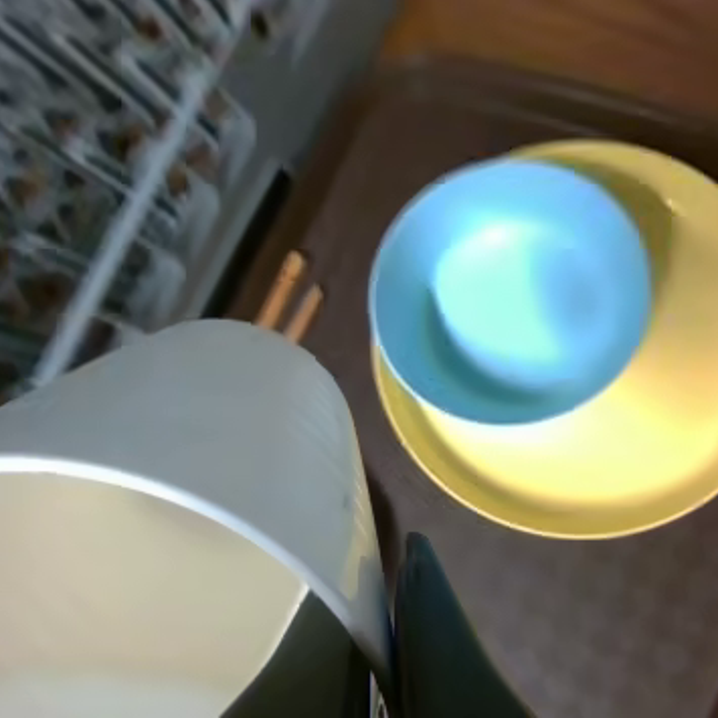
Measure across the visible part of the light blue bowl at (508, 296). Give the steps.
Physical span ≈ 12.1 cm
Opposite edges: (509, 160), (509, 423)
Apparent span = 423 - 160 = 263 px
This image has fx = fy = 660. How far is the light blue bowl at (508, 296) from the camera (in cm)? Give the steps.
Depth = focal length · physical span / apparent span = 660 · 12.1 / 263 = 30.4 cm
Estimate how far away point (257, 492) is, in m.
0.077
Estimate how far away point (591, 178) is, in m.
0.324
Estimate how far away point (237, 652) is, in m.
0.131
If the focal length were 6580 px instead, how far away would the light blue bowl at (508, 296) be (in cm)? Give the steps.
Depth = focal length · physical span / apparent span = 6580 · 12.1 / 263 = 302.7 cm
